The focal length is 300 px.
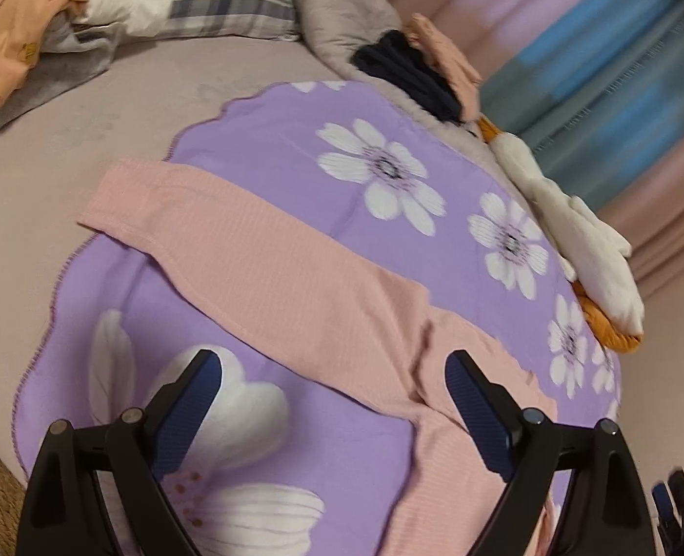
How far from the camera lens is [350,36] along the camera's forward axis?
535mm

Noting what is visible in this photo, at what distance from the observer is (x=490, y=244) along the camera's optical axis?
0.539m

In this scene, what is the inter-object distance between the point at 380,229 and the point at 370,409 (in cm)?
21.1

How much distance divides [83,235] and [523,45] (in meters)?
1.542

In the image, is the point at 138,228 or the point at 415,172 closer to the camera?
the point at 138,228

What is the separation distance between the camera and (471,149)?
1.936 ft

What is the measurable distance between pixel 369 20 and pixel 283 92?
0.516m

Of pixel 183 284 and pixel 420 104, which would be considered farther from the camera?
pixel 420 104

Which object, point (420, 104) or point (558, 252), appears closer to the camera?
point (420, 104)

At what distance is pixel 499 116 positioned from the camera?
1058 mm

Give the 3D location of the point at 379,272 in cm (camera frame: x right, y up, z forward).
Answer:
(3.9, 0.5, 30.6)

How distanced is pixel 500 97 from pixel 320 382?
4.544 feet

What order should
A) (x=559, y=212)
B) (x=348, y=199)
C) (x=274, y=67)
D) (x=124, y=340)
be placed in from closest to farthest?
1. (x=124, y=340)
2. (x=348, y=199)
3. (x=274, y=67)
4. (x=559, y=212)

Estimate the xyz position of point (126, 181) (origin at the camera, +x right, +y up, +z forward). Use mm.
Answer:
(-175, 77, 188)

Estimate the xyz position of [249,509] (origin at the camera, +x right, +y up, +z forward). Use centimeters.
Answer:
(-5.7, -14.6, 14.0)

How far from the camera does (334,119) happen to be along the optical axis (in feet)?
1.427

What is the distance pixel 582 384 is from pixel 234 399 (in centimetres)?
78.4

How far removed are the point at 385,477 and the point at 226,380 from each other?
0.490 ft

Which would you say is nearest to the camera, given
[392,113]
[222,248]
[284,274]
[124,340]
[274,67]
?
[124,340]

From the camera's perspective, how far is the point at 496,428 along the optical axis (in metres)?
0.068

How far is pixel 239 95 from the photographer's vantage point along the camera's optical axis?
33.3 cm

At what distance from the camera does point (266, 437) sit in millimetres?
174

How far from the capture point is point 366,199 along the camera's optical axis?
369 millimetres
